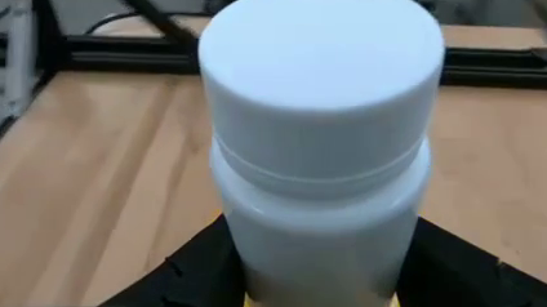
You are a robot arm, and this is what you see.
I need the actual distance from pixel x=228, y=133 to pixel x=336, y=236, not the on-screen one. The distance is about 2.3 cm.
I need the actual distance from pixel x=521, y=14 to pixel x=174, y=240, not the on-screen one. The distance is about 286.4 cm.
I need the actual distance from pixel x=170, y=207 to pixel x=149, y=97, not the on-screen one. The distance is about 19.7 cm.
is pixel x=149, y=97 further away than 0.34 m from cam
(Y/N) Y.
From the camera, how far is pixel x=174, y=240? Somewhere near 38.6 cm.
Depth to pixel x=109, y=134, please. Its depth is about 49.8 cm.
